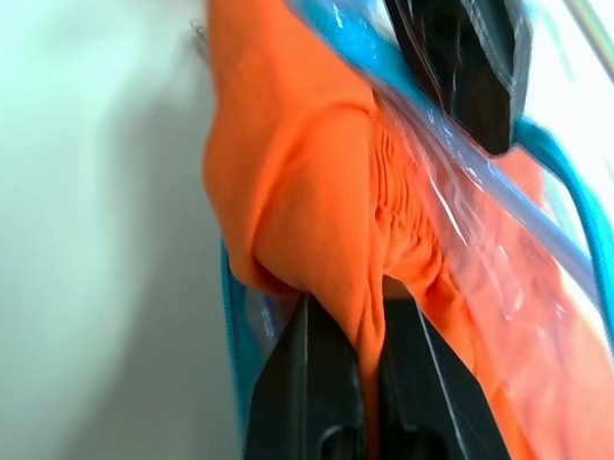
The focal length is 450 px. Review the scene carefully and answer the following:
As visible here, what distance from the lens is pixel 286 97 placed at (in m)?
0.086

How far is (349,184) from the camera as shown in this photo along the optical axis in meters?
0.077

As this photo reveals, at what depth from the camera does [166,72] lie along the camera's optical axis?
15.9 cm

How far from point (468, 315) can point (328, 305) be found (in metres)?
0.070

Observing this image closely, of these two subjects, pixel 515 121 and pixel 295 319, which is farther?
pixel 515 121

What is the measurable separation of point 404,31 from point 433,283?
0.063 meters

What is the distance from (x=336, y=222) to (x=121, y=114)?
0.337 feet

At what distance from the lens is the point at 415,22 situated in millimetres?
102

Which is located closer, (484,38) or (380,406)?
(380,406)

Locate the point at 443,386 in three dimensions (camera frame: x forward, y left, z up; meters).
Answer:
(0.061, -0.019, -0.022)

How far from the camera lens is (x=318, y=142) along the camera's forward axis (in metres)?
0.082

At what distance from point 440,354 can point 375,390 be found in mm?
11

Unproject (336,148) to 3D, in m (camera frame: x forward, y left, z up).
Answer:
(0.083, -0.005, 0.015)

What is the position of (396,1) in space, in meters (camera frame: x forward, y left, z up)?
(0.103, -0.020, 0.051)

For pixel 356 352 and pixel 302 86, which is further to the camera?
pixel 302 86

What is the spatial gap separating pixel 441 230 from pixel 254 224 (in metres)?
0.067

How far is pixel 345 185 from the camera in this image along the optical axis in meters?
0.076

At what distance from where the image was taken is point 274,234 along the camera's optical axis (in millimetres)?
74

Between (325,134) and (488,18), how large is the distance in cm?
4.6

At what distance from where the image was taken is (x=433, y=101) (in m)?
0.105

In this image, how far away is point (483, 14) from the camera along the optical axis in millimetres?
96
